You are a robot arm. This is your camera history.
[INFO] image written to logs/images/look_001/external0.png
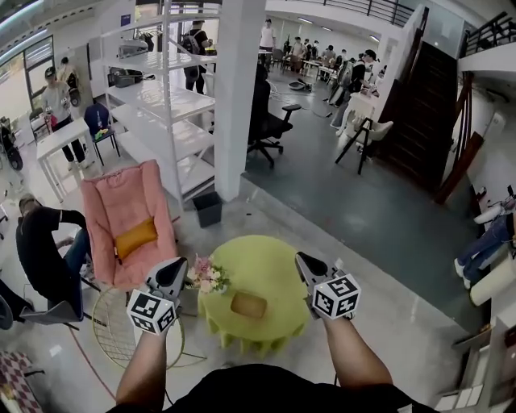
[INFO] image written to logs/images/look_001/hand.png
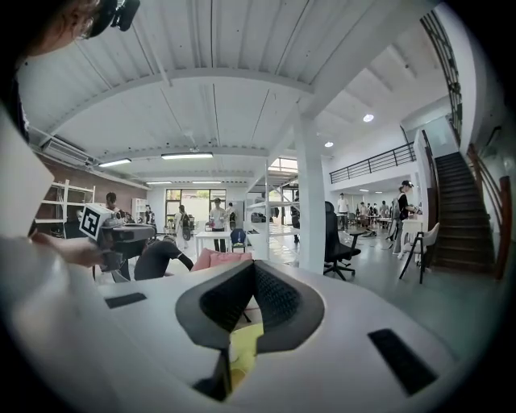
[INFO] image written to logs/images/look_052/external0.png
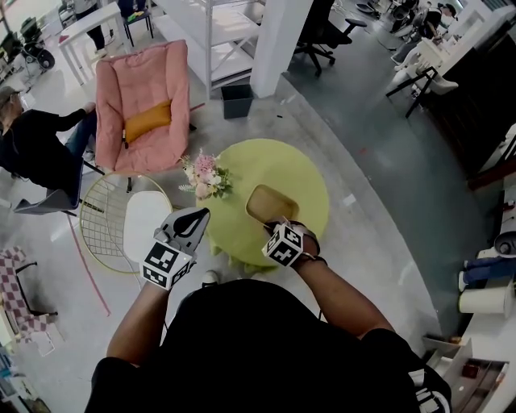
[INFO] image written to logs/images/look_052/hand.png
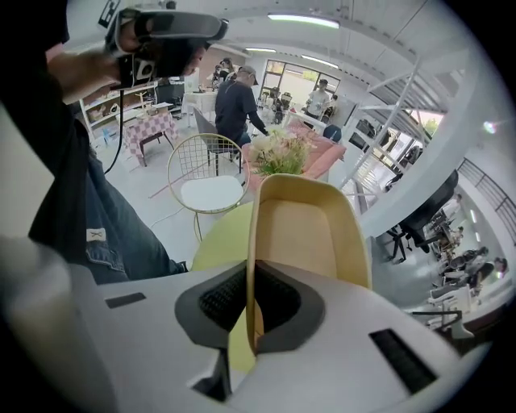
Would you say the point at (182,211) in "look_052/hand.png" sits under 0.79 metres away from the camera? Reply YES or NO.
NO.
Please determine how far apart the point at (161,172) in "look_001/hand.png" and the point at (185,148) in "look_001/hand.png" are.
They're about 2.39 metres apart.
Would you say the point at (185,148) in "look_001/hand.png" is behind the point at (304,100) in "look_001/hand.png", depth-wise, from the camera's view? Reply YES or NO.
YES.
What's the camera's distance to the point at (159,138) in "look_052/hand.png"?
1.95 metres, roughly.
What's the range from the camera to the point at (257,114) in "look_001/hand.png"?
It's 1.75 metres away.
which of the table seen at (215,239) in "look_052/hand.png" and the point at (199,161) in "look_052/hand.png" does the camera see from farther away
The point at (199,161) in "look_052/hand.png" is the more distant one.
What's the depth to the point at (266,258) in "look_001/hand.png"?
Around 1.47 metres.
